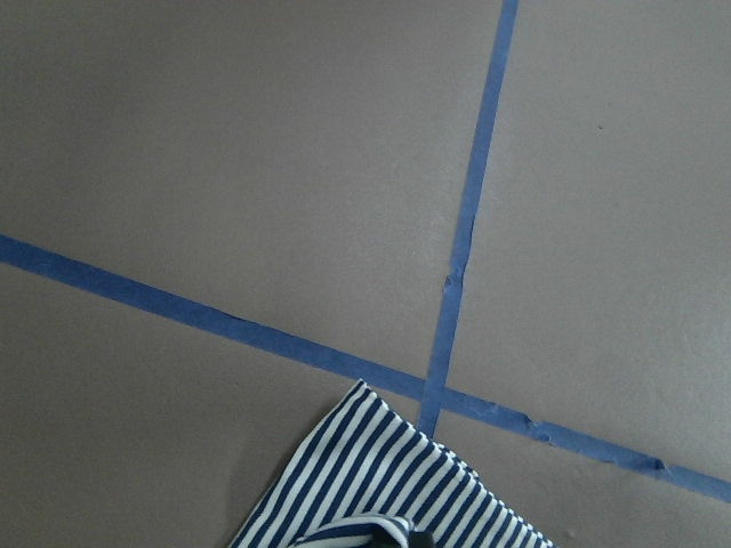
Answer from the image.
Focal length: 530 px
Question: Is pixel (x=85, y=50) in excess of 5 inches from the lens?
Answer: Yes.

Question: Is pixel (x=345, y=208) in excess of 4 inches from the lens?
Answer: Yes.

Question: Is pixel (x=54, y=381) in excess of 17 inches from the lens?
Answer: No.

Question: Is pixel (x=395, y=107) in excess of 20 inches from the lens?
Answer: No.

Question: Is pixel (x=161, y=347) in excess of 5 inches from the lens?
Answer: Yes.

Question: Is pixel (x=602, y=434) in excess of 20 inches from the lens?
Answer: No.

